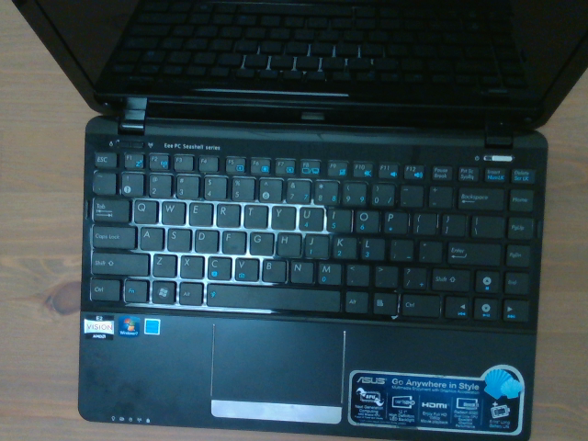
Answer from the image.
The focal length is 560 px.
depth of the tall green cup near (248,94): Can't see any tall green cup.
pixel of the lid: (322,46)
